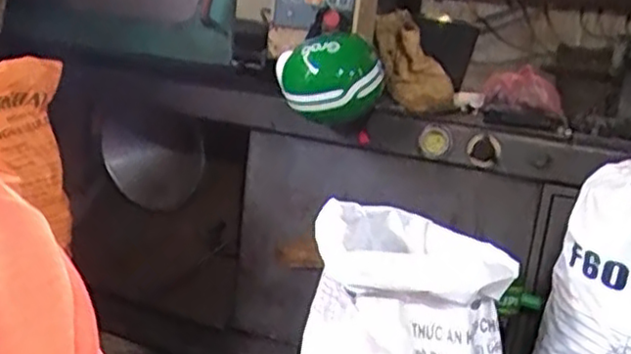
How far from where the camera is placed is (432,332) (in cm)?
124.2

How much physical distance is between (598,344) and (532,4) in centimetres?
157.0

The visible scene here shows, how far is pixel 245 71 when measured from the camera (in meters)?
2.112

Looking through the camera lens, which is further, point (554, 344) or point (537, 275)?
point (537, 275)

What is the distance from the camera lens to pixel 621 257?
1.237 meters

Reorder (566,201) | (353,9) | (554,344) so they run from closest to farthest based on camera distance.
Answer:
(554,344) < (566,201) < (353,9)

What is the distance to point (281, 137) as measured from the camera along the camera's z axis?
1.994 meters

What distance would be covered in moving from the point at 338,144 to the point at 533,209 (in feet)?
1.669

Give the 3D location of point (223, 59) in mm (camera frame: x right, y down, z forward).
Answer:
(-252, -323, 1922)

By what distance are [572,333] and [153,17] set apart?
4.686ft

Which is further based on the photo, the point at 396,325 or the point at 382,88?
the point at 382,88

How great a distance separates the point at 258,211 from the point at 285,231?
6.77 inches

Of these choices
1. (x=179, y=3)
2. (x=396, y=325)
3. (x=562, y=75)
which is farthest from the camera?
(x=562, y=75)

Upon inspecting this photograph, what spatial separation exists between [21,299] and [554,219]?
5.327 feet

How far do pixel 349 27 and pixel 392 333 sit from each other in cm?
82.5

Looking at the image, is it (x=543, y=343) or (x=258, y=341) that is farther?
(x=258, y=341)

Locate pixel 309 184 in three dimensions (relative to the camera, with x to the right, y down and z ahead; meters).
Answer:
(-0.016, 0.019, 1.869)

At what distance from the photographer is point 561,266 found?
1.418 m

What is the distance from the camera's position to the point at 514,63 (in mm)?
2691

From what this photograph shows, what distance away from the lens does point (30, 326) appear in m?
0.214

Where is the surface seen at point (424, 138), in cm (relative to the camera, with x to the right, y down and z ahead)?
(27.7, -9.9, 180.4)

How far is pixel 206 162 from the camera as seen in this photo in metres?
2.363

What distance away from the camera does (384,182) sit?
5.738 ft
